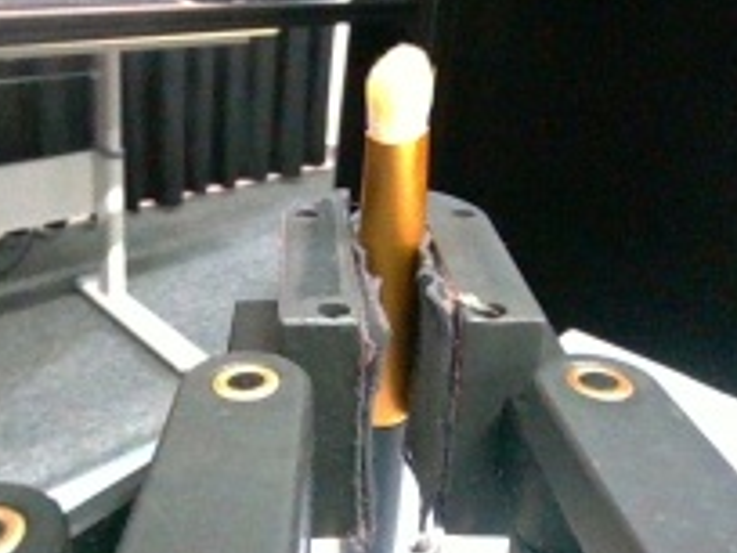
Tell me how far into the scene the spot at pixel 717,374 sits, measured from the camera. In feet, please.
4 ft

Which sits closer to the camera, the pen located at 395,225 or the spot at pixel 23,74, in this frame?
the pen located at 395,225

how much behind the spot at pixel 727,312 is the spot at pixel 207,186
In feet, please.
4 ft

How far off is the spot at pixel 186,74 from whoever took this picture? In feet, please.
8 ft

Work out how far the spot at pixel 623,81 is from the camera's viewpoint. In feet, please.
4 ft

At what distance from the camera does the spot at pixel 597,106 appear? In feet, please.
5 ft

